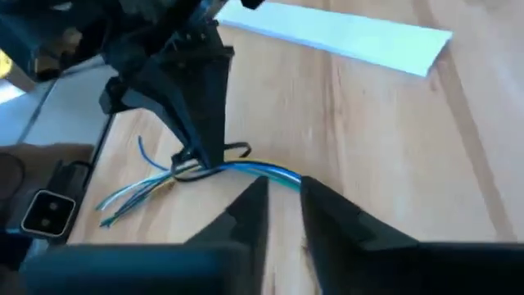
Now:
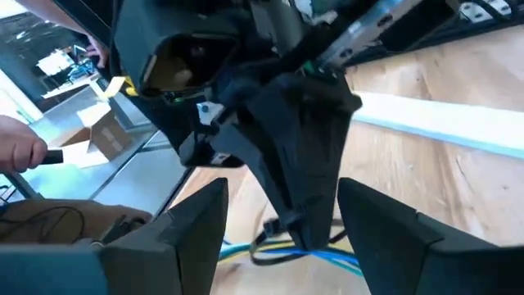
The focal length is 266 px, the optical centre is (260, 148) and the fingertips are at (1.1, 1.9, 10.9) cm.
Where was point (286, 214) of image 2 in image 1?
[188, 147]
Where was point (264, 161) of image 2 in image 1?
[165, 111]
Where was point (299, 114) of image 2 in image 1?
[181, 75]
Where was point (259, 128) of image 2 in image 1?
[154, 90]
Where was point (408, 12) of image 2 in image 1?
out of view
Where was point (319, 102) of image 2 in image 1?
[193, 62]
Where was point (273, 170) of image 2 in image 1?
[173, 117]
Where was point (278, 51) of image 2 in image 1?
[152, 17]
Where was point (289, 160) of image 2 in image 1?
[182, 111]
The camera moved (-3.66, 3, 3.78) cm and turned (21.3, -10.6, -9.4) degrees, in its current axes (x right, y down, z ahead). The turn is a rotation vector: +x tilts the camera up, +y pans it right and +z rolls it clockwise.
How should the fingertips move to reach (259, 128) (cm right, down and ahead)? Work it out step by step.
In image 1: (154, 90)
Lens distortion: small
Without the rotation = (154, 90) rotated by (-21.3, 10.6, 9.4) degrees = (212, 179)
Disparity in y = 179 - 128 = 51 px
Pixels from centre = 179 - 148 = 31 px
Depth = (focal length * move down - pixels from centre * move ahead) / disparity = (266 * 3 - 31 * 3.78) / 51 = (798 - 117.18) / 51 = 680.82 / 51 = 13.3 cm
Right of the camera = (x - centre x) * depth / focal length = (259 - 260) * 13.3 / 266 = -0.1 cm
Down from the camera = (y - centre y) * depth / focal length = (128 - 148) * 13.3 / 266 = -1.0 cm
From the fingertips = (right, down, depth) - fingertips = (-0.1, -1.0, 13.3) - (1.1, 1.9, 10.9) = (-1.2, -2.9, 2.4) cm
Between the fingers? no
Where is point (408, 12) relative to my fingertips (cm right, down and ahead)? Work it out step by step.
In image 1: out of view, so can't triangulate
Depth: about 11.7 cm
Right of the camera = (x - centre x) * depth / focal length = (408 - 260) * 11.7 / 266 = 6.5 cm
Down from the camera = (y - centre y) * depth / focal length = (12 - 148) * 11.7 / 266 = -6.0 cm
From the fingertips = (right, down, depth) - fingertips = (6.5, -6.0, 11.7) - (1.1, 1.9, 10.9) = (5.4, -7.9, 0.8) cm
Between the fingers? no
